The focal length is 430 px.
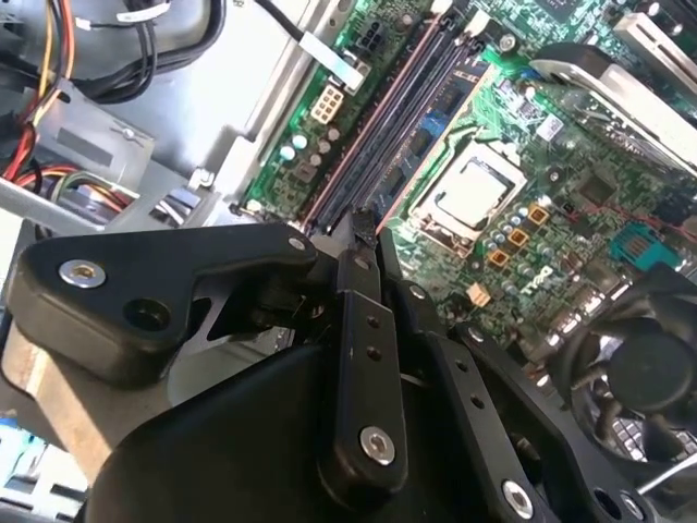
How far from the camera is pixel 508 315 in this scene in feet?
1.05

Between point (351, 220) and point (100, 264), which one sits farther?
point (351, 220)

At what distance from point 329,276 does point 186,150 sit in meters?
0.20

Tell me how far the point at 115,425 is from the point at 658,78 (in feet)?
0.99

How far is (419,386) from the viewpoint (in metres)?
0.09

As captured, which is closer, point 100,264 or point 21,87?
point 100,264

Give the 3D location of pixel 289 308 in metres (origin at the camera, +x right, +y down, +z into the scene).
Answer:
(-0.015, 0.012, 0.110)

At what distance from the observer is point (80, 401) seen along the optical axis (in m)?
0.06

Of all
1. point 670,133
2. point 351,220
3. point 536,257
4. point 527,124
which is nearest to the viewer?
point 351,220

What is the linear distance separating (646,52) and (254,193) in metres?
0.23

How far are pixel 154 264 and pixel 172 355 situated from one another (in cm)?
2.0

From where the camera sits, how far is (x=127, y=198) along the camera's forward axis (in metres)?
0.27

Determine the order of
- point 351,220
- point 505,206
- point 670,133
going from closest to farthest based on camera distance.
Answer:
point 351,220, point 670,133, point 505,206

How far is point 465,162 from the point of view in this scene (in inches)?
10.20

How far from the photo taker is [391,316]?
99 mm

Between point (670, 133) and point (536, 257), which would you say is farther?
point (536, 257)

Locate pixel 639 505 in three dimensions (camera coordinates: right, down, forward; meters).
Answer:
(0.054, 0.045, 0.078)

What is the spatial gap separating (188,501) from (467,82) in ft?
0.47

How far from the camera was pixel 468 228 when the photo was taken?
10.93 inches

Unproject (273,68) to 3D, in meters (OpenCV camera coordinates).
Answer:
(-0.043, -0.113, 0.251)

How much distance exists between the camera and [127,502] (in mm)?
48

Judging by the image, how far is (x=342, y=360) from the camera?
3.06 inches

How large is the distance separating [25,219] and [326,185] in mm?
152
